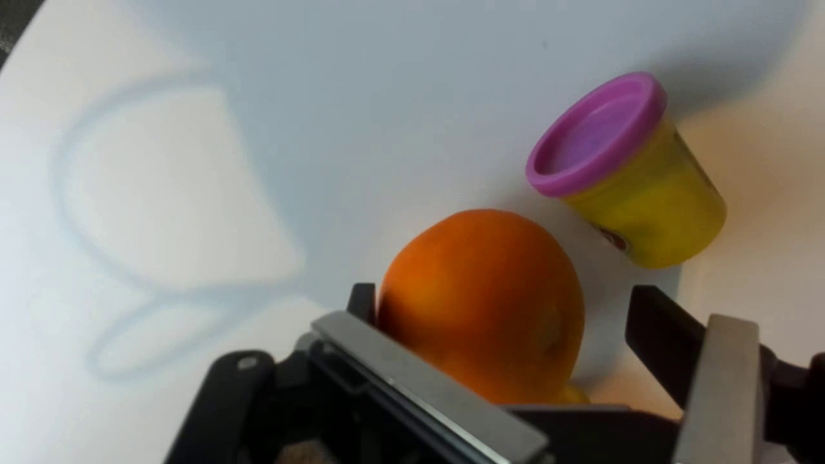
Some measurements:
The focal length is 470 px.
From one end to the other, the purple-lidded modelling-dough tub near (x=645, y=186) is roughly seven centimetres.
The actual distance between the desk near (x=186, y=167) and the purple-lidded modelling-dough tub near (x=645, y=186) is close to eighteen centimetres.
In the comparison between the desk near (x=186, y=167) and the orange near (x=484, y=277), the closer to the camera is the orange.
